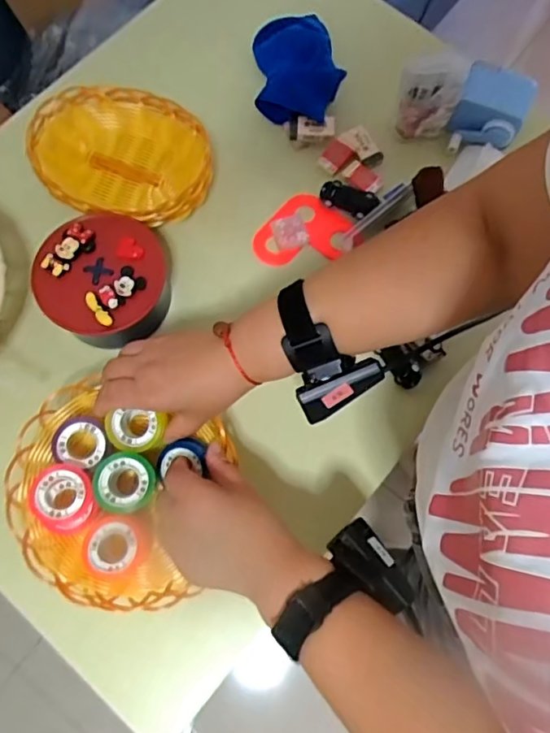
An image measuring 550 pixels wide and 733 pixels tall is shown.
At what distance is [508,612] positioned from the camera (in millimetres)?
204

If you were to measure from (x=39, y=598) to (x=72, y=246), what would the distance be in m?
0.329

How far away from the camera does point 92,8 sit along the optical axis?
1.026 metres

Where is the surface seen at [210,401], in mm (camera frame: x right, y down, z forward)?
(-51, 28, 424)

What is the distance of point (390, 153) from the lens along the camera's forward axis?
2.016 feet

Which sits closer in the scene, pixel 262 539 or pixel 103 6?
pixel 262 539

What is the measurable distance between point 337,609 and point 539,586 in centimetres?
18.8

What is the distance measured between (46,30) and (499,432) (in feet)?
3.720

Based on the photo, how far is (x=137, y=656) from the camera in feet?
1.640

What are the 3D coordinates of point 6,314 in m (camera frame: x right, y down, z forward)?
(-0.278, -0.054, 0.553)

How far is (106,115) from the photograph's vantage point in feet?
1.900

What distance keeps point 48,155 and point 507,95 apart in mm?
501

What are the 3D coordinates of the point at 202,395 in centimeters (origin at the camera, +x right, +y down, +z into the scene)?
(-5.7, 2.3, 41.9)

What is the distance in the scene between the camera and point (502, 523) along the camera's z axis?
219 mm

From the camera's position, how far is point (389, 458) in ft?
1.780

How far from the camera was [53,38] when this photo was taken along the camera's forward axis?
0.997 m

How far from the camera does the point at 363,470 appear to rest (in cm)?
54.0

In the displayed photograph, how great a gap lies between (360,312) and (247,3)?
572 millimetres

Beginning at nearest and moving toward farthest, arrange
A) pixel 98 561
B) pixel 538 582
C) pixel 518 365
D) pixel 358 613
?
pixel 538 582 → pixel 518 365 → pixel 358 613 → pixel 98 561

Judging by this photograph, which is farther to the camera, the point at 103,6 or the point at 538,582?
the point at 103,6

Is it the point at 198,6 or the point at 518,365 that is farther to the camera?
the point at 198,6

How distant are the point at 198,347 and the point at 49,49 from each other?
917mm

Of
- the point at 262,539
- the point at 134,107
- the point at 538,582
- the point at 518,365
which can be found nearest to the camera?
the point at 538,582
